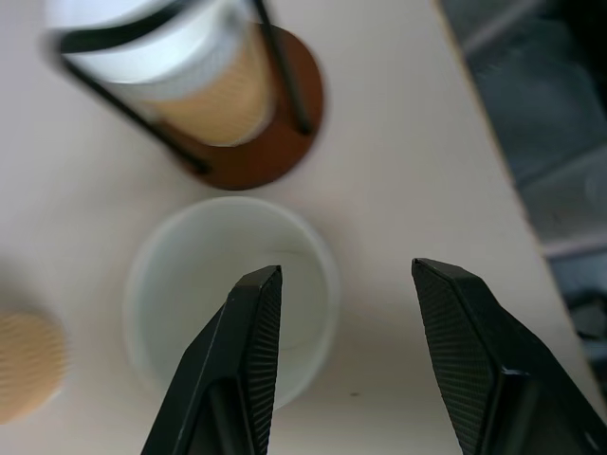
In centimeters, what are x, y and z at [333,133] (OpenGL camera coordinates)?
(1.7, 5.6, -21.7)

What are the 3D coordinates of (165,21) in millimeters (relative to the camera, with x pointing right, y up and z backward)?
(-39, 58, -103)

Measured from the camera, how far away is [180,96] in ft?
0.46

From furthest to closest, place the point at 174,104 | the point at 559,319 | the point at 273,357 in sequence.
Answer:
the point at 559,319
the point at 174,104
the point at 273,357

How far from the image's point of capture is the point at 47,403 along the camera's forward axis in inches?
8.77

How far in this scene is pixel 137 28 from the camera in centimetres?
10.2

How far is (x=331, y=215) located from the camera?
21.2cm

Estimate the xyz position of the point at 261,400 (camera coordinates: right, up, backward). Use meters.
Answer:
(-0.008, -0.033, -0.072)

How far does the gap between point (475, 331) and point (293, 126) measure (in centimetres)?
17.0

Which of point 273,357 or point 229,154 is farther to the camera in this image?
point 229,154

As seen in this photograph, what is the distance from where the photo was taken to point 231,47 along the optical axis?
0.14 meters

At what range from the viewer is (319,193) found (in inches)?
8.45

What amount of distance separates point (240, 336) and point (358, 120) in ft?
0.58

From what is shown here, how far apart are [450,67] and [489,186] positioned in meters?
0.07

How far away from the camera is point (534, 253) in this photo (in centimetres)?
20.3

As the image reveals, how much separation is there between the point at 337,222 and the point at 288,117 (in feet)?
0.22

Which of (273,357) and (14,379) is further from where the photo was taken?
(14,379)

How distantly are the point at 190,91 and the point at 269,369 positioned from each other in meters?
0.11

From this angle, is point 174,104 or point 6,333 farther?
point 6,333

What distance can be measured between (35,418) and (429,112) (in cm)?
29.7

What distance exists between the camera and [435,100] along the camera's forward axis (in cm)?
21.5

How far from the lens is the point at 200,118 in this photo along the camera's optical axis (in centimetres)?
16.6

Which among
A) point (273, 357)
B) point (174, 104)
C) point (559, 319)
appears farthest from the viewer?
point (559, 319)
